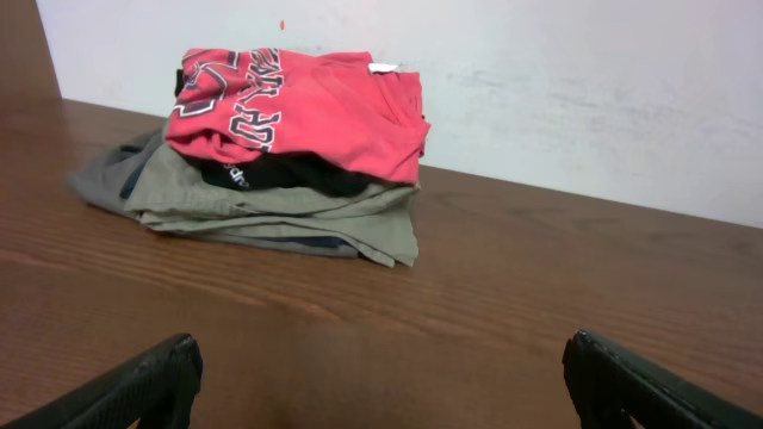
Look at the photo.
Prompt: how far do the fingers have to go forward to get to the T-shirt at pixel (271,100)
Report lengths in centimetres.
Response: About 30.4 centimetres, forward only.

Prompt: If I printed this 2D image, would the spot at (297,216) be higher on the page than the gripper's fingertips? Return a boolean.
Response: True.

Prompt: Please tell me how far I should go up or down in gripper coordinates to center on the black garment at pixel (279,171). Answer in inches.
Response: Shift 2.0 inches down.

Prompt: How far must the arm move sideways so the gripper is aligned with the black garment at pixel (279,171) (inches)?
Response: Best guess: 3.9 inches to the left.

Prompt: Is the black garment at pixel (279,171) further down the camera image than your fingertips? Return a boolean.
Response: False.

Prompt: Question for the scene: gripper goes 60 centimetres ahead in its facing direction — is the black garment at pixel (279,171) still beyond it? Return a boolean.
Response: false

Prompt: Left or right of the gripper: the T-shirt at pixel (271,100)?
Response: Left.

